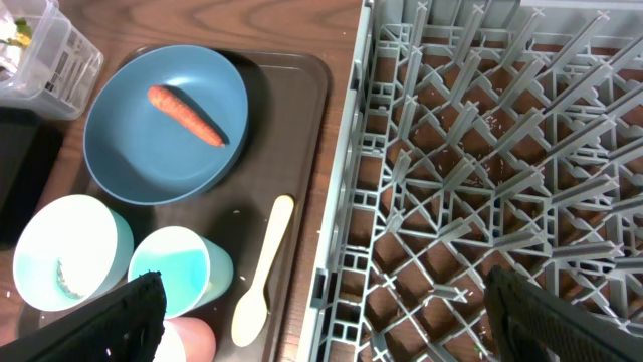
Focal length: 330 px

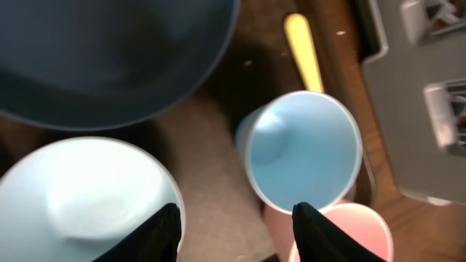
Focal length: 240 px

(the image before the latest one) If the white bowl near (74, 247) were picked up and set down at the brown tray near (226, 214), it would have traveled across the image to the right.
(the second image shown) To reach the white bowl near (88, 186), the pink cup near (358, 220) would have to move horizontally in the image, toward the left.
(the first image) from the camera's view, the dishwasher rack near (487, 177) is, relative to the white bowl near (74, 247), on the right.
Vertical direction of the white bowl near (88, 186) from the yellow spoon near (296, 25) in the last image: down
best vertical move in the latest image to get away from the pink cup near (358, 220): up
